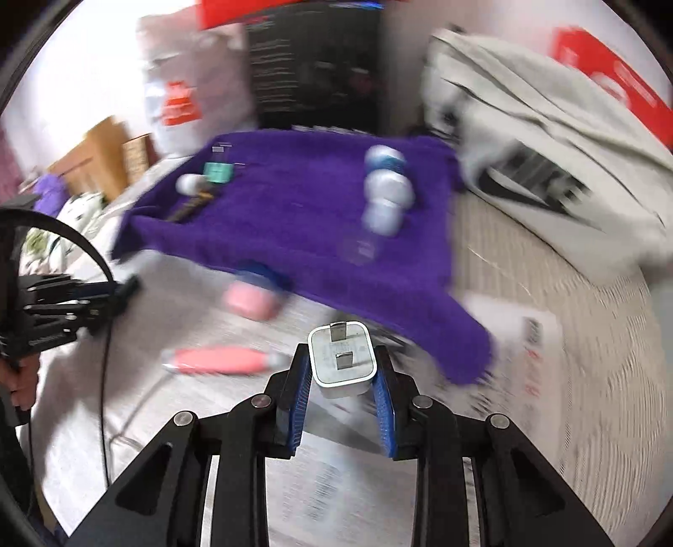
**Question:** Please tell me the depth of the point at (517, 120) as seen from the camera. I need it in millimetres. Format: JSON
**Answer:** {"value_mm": 166}

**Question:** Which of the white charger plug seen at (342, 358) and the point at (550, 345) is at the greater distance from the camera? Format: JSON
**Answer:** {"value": "point at (550, 345)"}

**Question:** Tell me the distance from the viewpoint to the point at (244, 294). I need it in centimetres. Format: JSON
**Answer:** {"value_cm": 16.5}

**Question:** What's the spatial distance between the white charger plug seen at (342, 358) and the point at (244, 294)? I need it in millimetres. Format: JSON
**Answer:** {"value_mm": 97}

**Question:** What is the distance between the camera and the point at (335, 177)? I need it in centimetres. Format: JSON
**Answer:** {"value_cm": 27.1}

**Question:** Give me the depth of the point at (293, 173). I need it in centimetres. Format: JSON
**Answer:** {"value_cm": 28.1}

